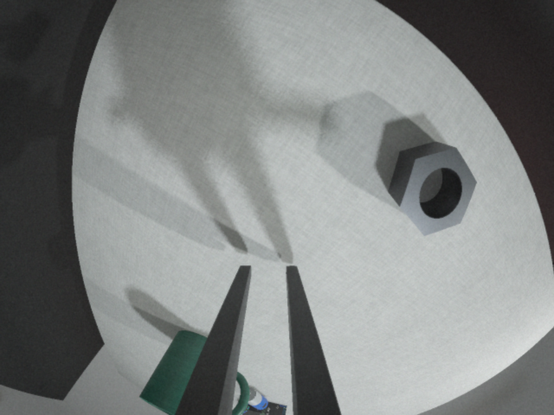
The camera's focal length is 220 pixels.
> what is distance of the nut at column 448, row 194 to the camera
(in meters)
0.086 meters
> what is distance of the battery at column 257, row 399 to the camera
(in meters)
0.234 meters
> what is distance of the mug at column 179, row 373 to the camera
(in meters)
0.150 meters
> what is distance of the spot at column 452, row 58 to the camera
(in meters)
0.141 meters
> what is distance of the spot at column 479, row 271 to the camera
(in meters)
0.108 meters
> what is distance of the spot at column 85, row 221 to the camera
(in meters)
0.169 meters
